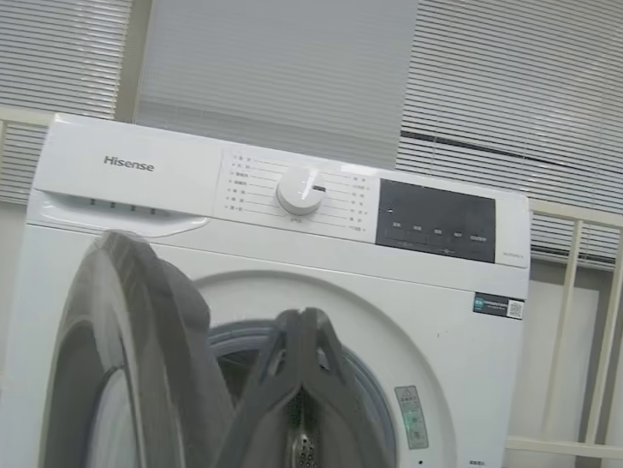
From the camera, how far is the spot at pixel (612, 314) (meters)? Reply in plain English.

From where the picture was taken, the spot at pixel (612, 314) is about 1.28m away.

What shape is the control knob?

Round

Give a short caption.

Gripper facing an open white washing machine

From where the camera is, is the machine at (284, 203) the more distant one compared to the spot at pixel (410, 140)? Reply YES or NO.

NO

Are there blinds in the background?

Yes, there are horizontal blinds in the background.

